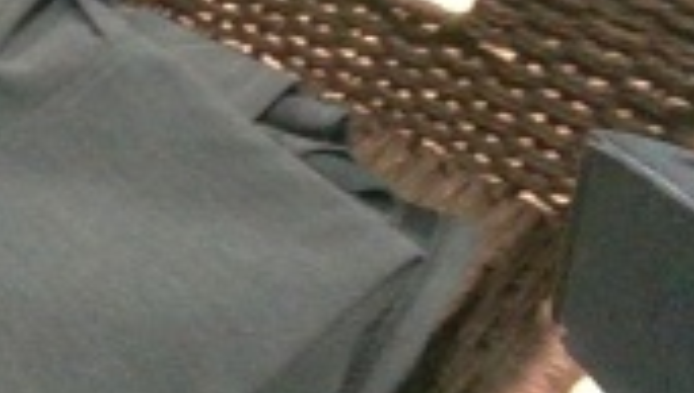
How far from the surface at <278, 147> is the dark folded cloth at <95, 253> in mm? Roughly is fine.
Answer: approx. 68 mm
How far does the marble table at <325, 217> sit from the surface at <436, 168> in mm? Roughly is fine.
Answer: I can't find the marble table in this picture.
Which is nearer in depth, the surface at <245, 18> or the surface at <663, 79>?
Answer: the surface at <663, 79>
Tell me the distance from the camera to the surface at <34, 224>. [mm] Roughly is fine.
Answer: approx. 251 mm
